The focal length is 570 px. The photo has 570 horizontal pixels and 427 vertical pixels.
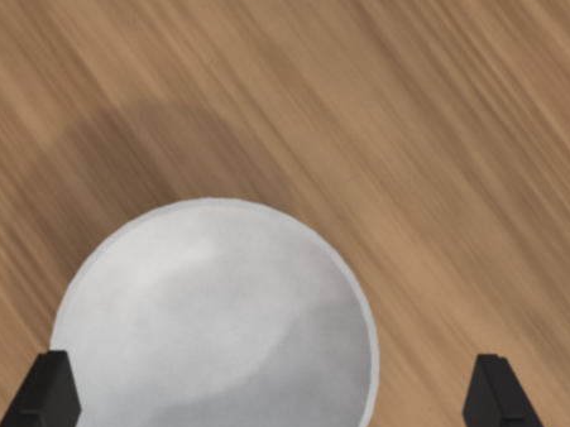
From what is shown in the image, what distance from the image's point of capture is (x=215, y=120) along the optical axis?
9.96 inches

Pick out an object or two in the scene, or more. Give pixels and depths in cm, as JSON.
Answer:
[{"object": "bowl", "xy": [218, 358], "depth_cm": 24.6}]

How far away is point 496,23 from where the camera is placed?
258mm

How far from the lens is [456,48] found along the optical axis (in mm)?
257

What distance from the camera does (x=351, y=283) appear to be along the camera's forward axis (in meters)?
0.223

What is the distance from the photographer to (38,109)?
0.250 m

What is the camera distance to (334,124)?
255mm
